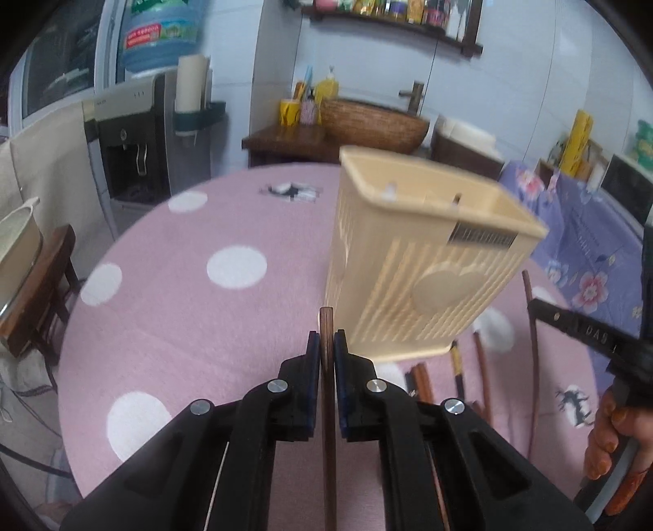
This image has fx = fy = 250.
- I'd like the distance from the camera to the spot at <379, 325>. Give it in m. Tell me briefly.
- Close to 0.170m.
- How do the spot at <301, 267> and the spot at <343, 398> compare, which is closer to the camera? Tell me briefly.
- Should be the spot at <343, 398>.
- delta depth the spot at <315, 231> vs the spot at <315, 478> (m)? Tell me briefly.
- The spot at <315, 231> is farther by 0.208m.
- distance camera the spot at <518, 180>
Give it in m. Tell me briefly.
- 0.591m from the camera.
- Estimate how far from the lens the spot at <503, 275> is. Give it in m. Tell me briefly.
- It's 0.145m away.
